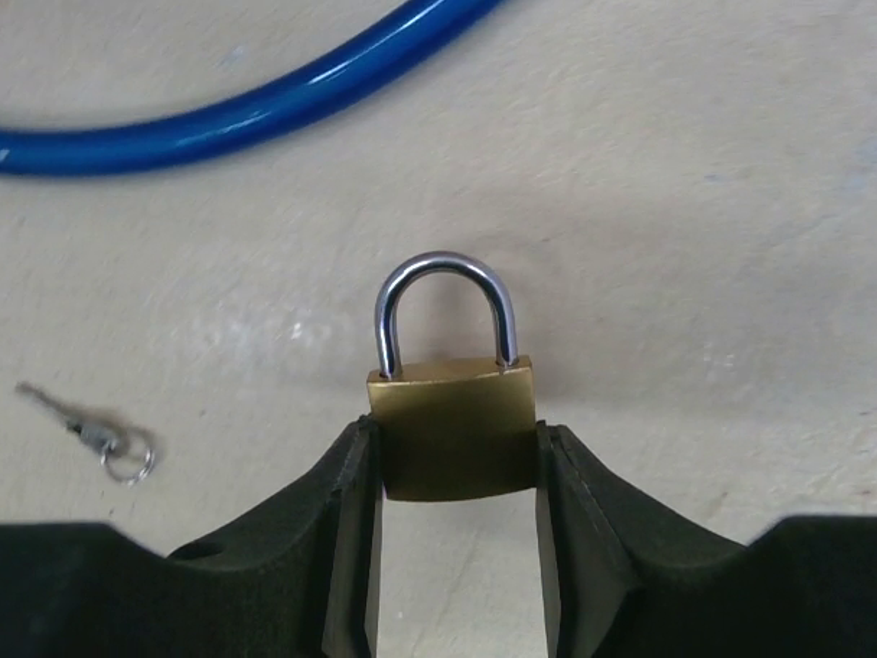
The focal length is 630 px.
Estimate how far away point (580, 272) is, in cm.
16.0
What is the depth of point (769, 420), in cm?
17.1
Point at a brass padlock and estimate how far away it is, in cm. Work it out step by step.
Position in the image: (455, 404)
Edge pixels: (439, 253), (459, 498)
Apparent size = √((459 - 439)² + (498 - 253)²) = 246 px
Real size ≈ 5.6 cm
Depth = focal length · real size / apparent size = 630 · 5.6 / 246 = 14.3 cm
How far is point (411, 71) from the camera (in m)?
0.146
